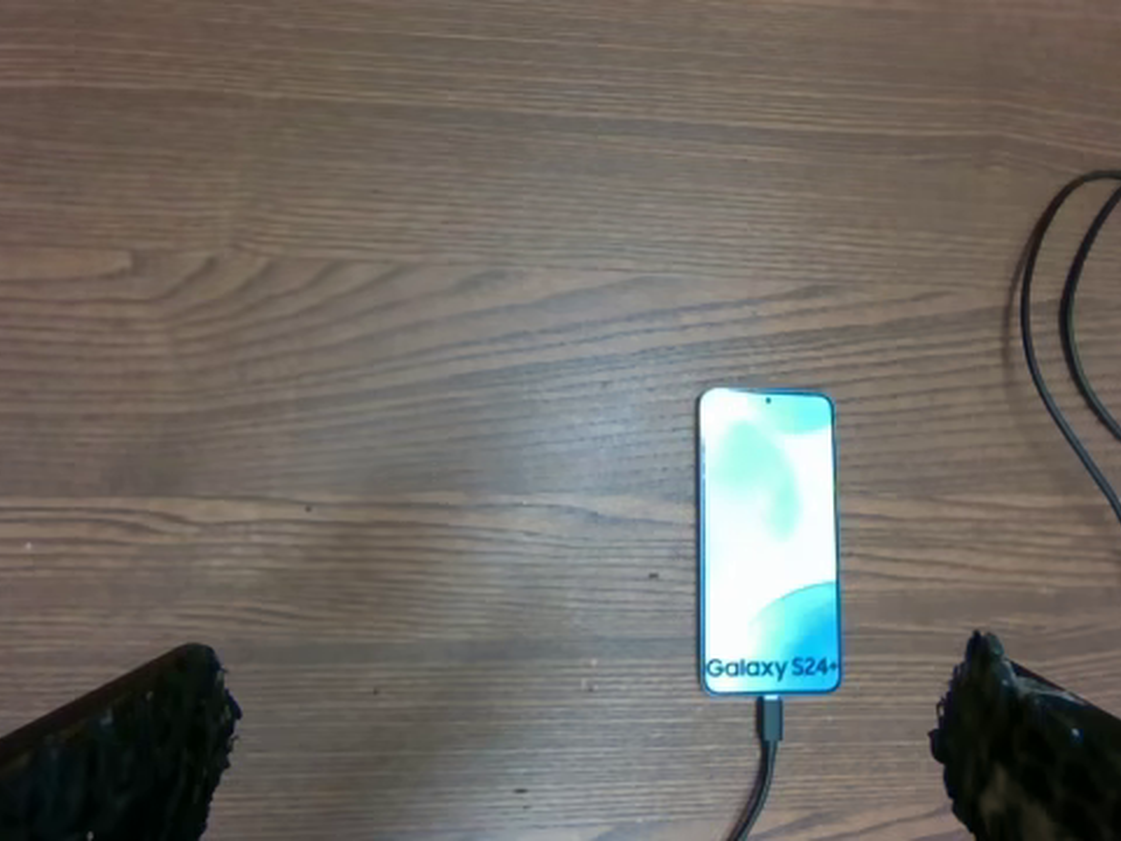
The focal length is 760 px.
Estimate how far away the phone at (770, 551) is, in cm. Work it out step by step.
Real size ≈ 15.8 cm
Edge pixels: (770, 391), (770, 692)
Size in the image = 692 − 391 = 301 px
Distance from the camera = focal length × real size / size in the image = 760 × 15.8 / 301 = 39.9 cm
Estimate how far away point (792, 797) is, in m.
0.392
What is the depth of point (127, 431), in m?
0.369
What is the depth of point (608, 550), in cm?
39.6
